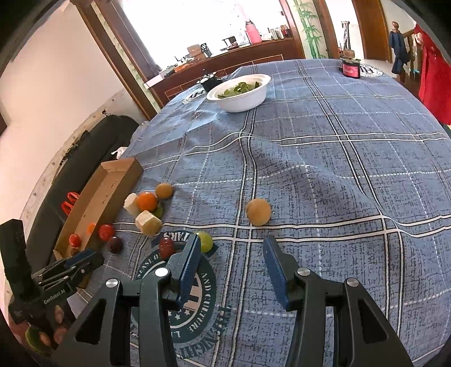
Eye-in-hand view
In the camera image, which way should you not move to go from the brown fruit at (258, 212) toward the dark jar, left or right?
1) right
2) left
2
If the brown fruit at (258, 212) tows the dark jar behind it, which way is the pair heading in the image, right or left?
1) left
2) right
1
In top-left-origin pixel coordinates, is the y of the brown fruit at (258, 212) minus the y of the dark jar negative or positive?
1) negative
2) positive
2
